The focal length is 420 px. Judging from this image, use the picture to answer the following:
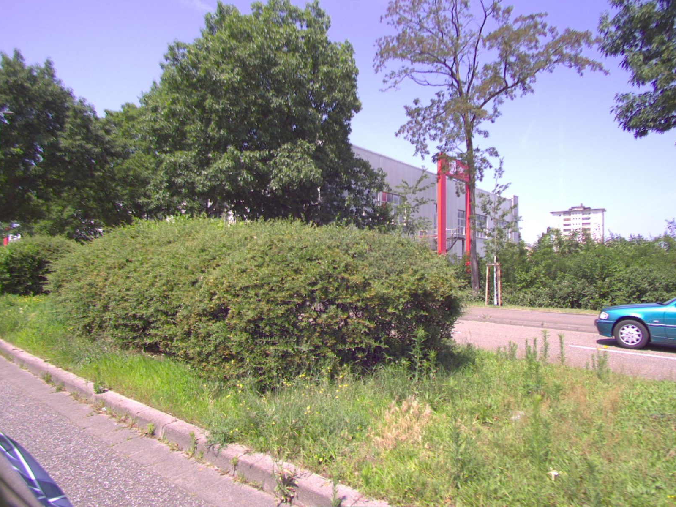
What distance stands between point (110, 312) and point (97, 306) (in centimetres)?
24

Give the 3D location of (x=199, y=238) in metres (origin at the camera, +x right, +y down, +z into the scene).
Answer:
(-2.17, -0.24, 6.74)

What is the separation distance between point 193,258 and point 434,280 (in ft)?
10.0

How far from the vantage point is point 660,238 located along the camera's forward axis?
2360 cm

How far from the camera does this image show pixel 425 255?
15.3 feet

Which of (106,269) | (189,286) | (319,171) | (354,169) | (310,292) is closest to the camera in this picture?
(310,292)

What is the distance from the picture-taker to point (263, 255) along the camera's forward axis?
4.63 meters

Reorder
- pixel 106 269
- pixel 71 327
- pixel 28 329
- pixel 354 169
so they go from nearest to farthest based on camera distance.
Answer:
pixel 106 269 < pixel 71 327 < pixel 28 329 < pixel 354 169

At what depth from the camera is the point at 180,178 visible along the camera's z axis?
912 inches

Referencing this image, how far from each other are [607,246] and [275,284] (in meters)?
31.5

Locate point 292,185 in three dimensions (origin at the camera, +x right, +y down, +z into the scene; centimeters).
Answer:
(-210, -308, 1974)

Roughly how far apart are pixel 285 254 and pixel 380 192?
20.0 metres

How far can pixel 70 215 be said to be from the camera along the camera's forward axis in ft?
154

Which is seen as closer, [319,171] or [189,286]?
[189,286]

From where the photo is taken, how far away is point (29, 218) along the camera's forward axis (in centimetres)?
3558

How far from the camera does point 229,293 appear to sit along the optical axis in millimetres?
4414

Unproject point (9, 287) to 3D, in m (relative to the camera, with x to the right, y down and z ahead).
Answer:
(-10.32, 1.04, 13.75)

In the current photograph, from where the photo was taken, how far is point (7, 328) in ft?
27.5

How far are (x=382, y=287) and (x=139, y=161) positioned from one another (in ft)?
108

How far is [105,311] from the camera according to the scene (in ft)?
21.9

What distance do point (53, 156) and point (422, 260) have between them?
101 feet

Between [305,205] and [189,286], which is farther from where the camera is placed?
[305,205]
